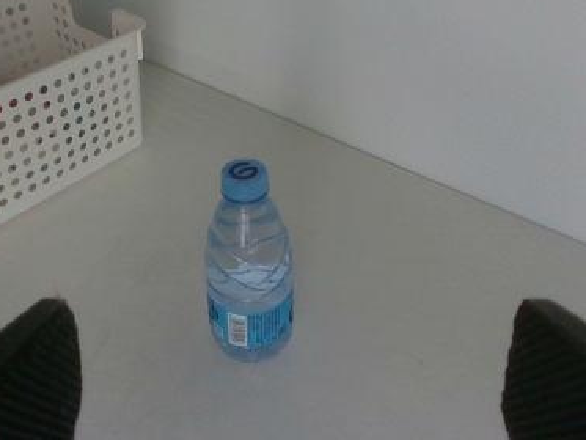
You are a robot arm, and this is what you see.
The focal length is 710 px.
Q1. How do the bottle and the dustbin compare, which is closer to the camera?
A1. The bottle.

